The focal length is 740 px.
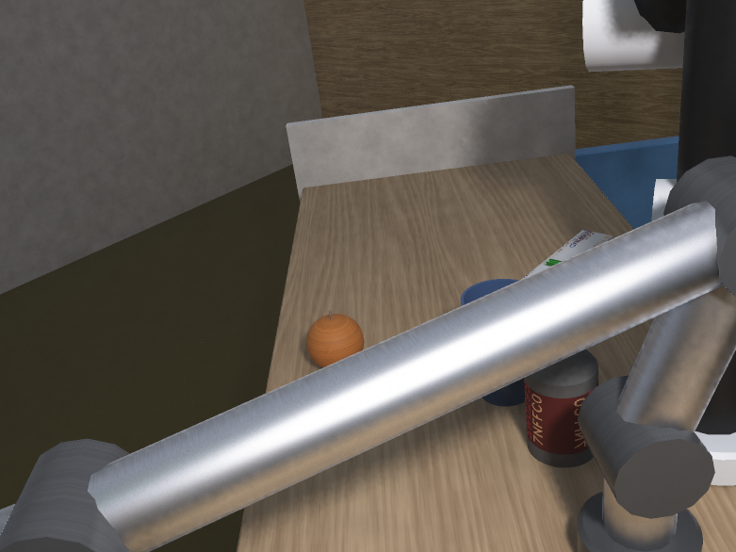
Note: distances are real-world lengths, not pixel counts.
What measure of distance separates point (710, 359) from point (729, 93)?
17.2 cm

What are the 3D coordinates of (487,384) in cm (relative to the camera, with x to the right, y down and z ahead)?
(6.5, 5.9, 40.0)

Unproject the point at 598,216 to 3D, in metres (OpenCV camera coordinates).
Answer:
(0.347, -0.090, 1.113)

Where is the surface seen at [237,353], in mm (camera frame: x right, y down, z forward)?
(-468, 277, 2647)

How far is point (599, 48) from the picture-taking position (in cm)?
56.8

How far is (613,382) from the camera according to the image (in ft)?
1.71

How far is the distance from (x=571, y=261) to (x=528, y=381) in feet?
0.79

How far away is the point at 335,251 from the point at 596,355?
0.46m

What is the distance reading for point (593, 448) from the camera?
1.674 feet

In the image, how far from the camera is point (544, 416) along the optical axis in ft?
2.08

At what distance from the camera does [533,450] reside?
2.183 ft

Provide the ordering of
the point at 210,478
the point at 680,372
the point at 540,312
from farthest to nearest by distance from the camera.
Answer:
the point at 680,372 → the point at 540,312 → the point at 210,478

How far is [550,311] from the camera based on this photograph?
399 mm

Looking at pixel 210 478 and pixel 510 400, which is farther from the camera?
pixel 510 400

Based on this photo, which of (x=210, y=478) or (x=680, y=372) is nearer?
(x=210, y=478)

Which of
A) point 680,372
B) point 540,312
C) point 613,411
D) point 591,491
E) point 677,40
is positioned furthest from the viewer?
point 591,491

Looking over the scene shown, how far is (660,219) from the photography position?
43.1 centimetres

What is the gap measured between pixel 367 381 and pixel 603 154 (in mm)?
1913

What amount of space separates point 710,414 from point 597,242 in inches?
14.74

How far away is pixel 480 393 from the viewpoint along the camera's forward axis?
1.319 ft

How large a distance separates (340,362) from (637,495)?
225 mm

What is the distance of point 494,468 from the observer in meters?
0.66
